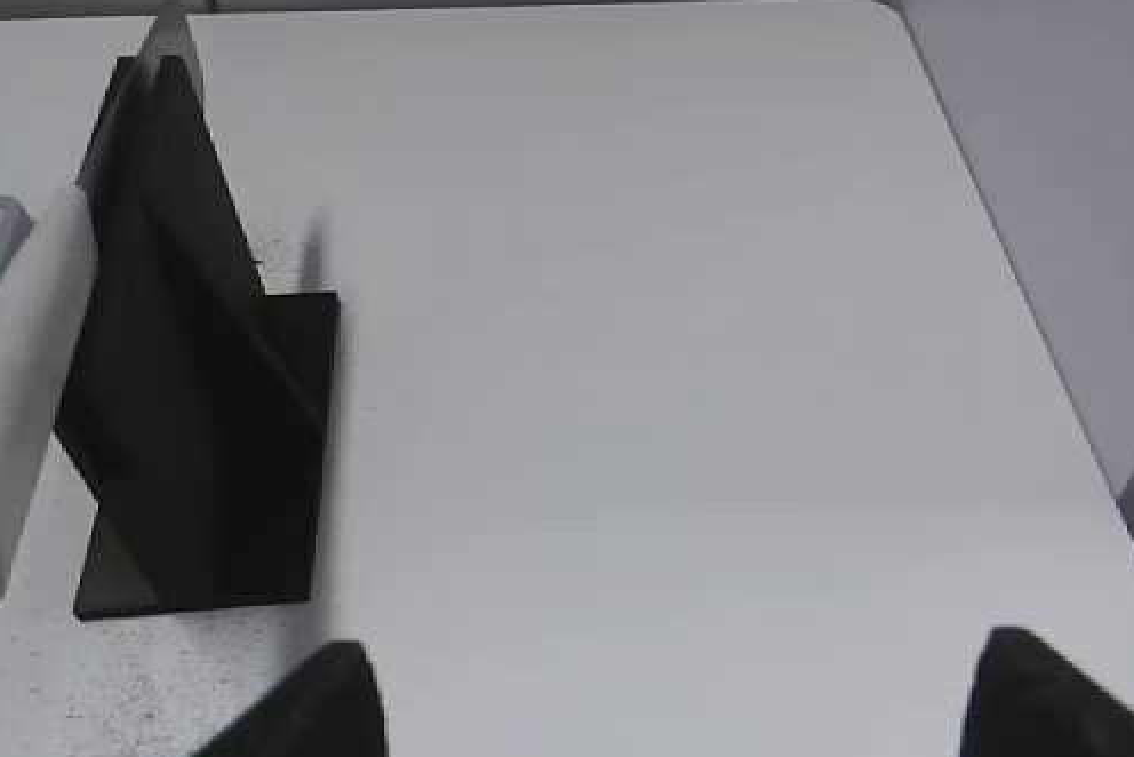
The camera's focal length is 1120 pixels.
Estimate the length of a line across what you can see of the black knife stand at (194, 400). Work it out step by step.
Real span ~ 16.9 cm
Edges: (175, 611), (217, 160)
Span in pixels = sqrt((217 - 175)**2 + (611 - 160)**2) = 453 px
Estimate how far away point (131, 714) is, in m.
0.369
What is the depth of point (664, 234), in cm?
52.6
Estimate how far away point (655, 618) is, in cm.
39.8
